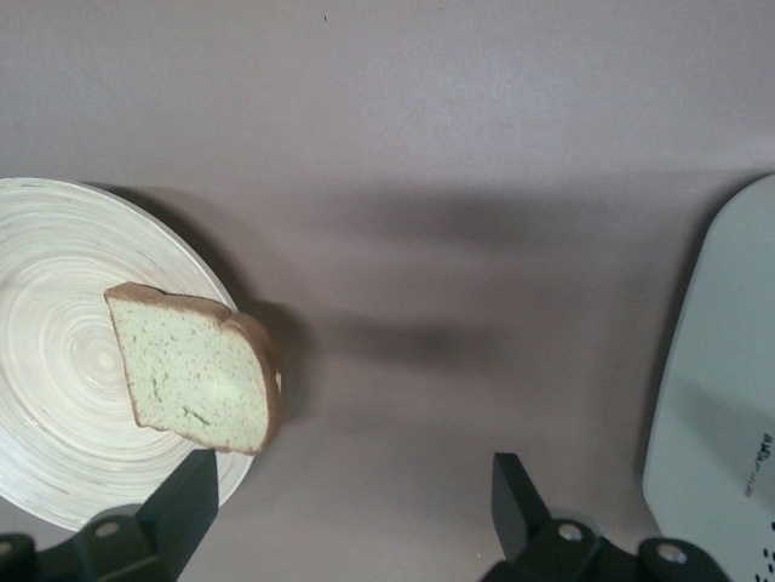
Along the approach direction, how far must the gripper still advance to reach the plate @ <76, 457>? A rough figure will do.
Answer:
approx. 24cm
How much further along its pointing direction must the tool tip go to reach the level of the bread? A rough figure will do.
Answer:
approx. 16cm
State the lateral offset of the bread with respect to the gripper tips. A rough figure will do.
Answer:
12cm left
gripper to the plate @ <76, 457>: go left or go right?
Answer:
left
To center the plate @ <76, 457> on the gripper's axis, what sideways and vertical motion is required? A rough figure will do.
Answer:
26cm left; 11cm down
